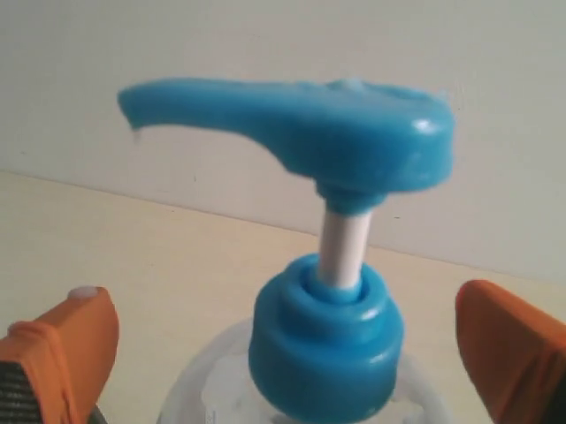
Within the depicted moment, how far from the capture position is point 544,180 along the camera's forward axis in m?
0.432

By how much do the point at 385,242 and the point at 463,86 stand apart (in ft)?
0.636

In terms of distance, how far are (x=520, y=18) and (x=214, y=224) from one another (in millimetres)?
378

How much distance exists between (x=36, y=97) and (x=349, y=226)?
0.577 metres

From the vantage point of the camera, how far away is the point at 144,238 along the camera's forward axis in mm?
499

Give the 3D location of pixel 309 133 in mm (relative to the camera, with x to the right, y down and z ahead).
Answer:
(5, -10, 72)

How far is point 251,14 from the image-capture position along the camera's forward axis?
0.434m

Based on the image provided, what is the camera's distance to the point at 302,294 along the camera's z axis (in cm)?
9.4

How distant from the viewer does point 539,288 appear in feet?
1.524

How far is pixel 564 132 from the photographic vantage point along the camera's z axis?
0.407 meters

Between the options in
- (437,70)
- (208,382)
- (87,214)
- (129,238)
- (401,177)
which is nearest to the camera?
(401,177)

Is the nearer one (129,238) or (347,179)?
(347,179)

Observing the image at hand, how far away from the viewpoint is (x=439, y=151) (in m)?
0.075

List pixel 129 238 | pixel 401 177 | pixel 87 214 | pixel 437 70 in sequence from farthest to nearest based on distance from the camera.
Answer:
pixel 87 214 → pixel 129 238 → pixel 437 70 → pixel 401 177

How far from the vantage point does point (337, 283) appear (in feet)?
0.302

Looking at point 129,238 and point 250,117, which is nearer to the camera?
point 250,117

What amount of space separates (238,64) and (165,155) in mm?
153

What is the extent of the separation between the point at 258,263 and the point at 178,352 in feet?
1.285

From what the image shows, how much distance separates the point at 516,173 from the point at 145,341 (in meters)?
0.381

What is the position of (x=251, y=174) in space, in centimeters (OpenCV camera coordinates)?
(-3.6, -2.4, 51.9)

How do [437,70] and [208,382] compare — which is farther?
[437,70]

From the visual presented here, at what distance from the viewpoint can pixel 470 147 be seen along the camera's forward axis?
1.432 feet

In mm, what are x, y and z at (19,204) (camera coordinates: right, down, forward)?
(-325, 12, 546)
